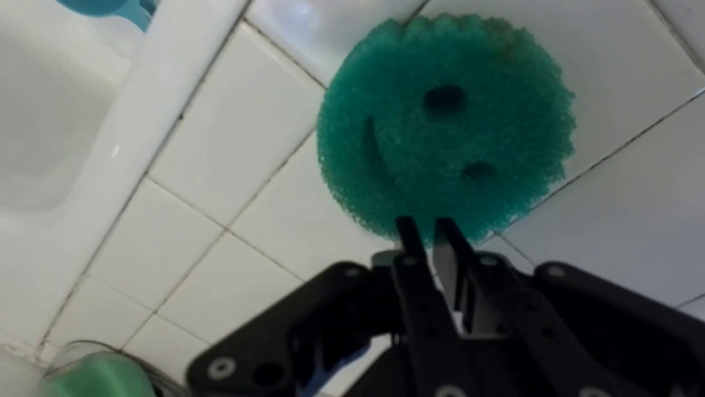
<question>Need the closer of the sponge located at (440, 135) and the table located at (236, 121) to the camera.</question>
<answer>the sponge</answer>
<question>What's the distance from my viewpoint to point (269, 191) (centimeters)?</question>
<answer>22.6 cm</answer>
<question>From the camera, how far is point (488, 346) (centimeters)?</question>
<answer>9.3 cm</answer>
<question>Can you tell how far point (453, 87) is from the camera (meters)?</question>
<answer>0.151 m</answer>
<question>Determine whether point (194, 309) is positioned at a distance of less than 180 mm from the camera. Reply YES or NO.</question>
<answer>NO</answer>
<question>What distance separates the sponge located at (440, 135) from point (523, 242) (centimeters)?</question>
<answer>10.0 cm</answer>
